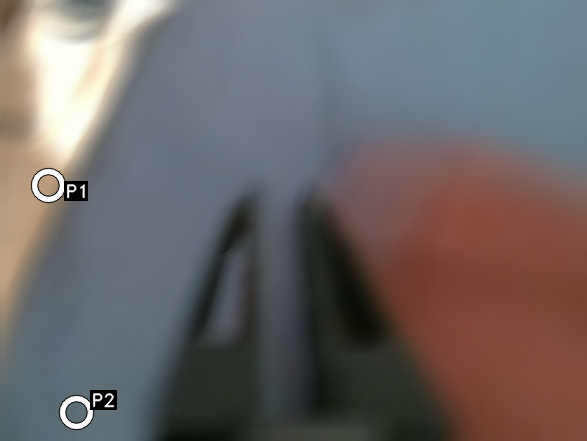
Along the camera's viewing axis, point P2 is 17 centimetres out.
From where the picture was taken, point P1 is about 103 centimetres away.
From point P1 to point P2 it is 101 centimetres.
